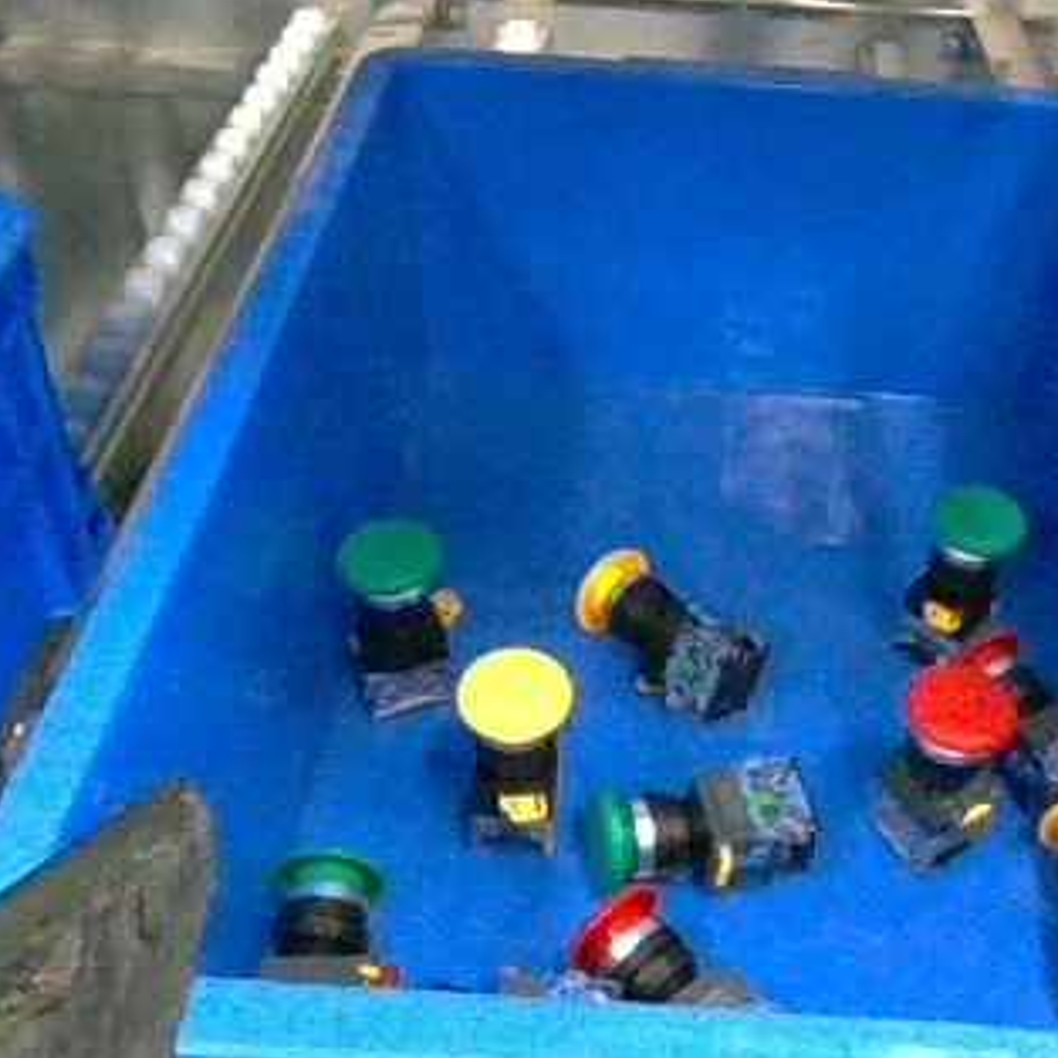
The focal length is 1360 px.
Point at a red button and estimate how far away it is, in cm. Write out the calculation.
Location: (954, 708)
Opposite edges: (904, 709), (1019, 709)
Size in pixels = 1019 - 904 = 115 px
Real size ≈ 4.1 cm
Depth = focal length · real size / size in pixels = 1360 · 4.1 / 115 = 48.5 cm
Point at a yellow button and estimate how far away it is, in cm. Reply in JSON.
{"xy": [515, 701], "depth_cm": 46.5}
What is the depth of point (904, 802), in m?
0.491
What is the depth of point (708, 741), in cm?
53.3
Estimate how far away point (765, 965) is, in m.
0.458
